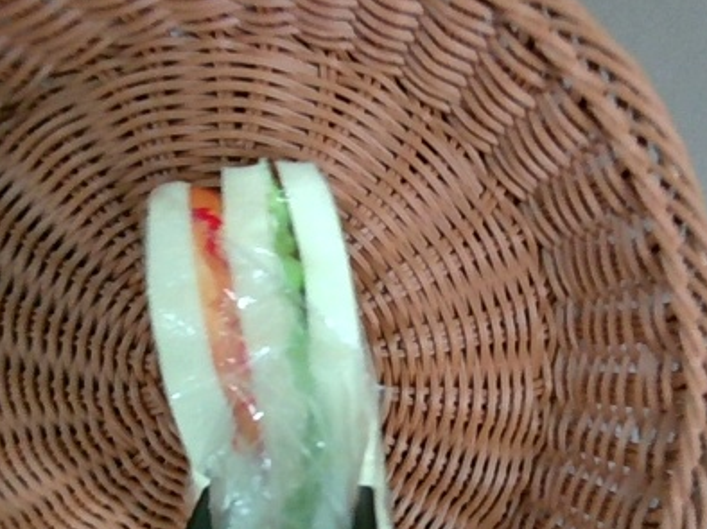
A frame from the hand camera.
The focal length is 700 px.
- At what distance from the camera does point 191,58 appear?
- 22.1 cm
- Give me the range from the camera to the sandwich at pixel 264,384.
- 16.4 cm
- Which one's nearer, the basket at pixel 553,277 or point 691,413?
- Point 691,413
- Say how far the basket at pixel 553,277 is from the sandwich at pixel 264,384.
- 11.2 cm
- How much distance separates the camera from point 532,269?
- 23.2 cm
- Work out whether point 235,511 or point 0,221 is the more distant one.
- Point 0,221
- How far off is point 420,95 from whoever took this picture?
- 22.1 cm
